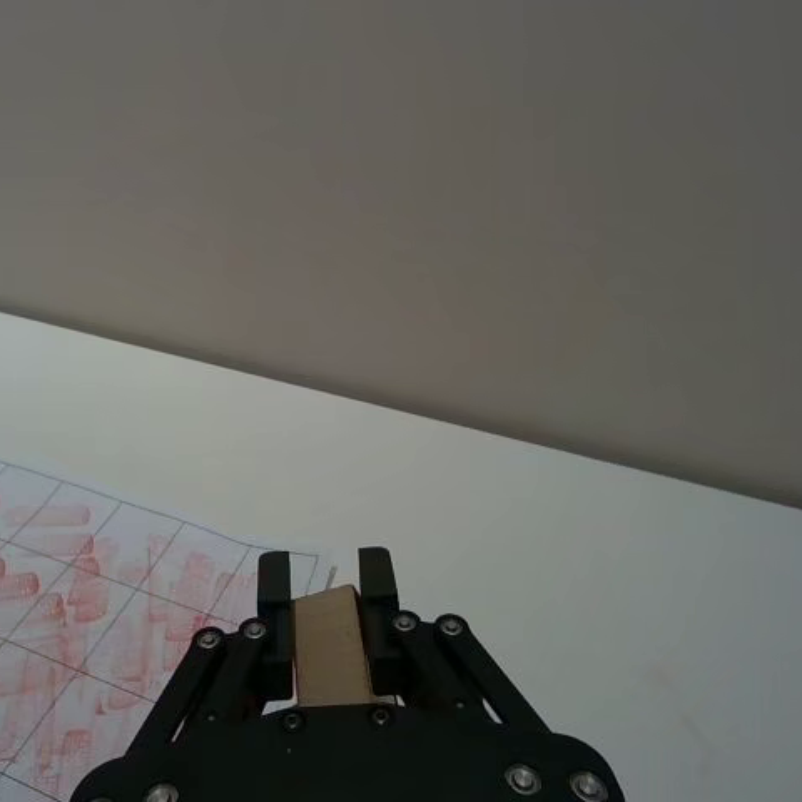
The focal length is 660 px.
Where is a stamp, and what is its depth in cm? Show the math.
Position in the image: (329, 647)
Edge pixels: (294, 656), (363, 643)
Span in pixels = √((363 - 294)² + (656 - 643)²) = 70 px
Physical span ≈ 1.6 cm
Distance = focal length × physical span / span in pixels = 660 × 1.6 / 70 = 15.1 cm
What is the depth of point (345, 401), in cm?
37.9
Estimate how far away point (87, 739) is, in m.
0.237
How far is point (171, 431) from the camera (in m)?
0.357
